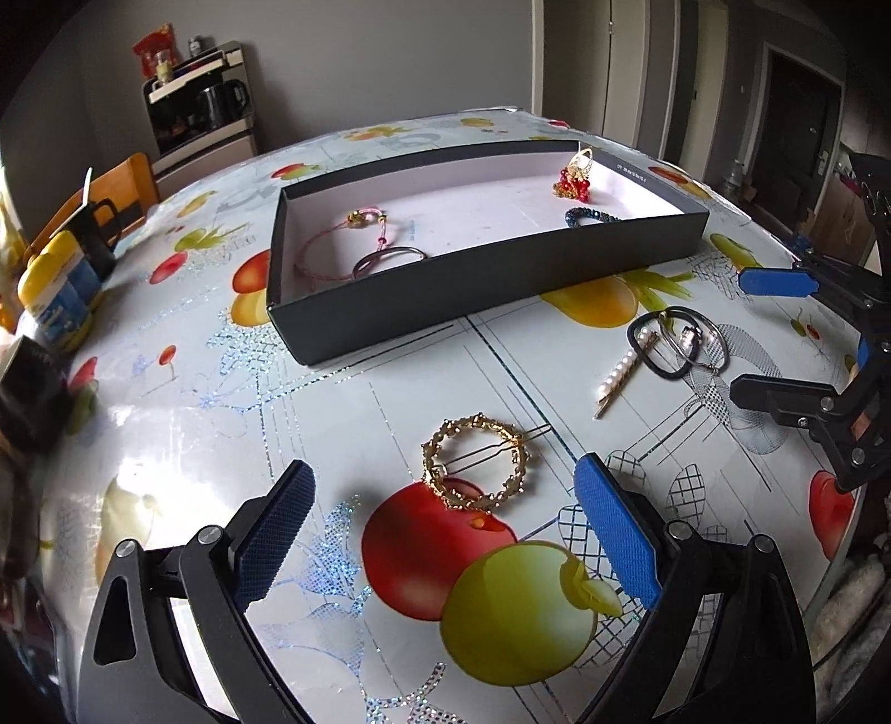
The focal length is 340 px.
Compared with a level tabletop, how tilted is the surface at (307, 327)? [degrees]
87°

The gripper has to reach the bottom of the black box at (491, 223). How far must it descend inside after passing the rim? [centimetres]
3.7 centimeters

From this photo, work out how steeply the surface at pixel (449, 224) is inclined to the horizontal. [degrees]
0°

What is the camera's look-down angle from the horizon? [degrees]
51°

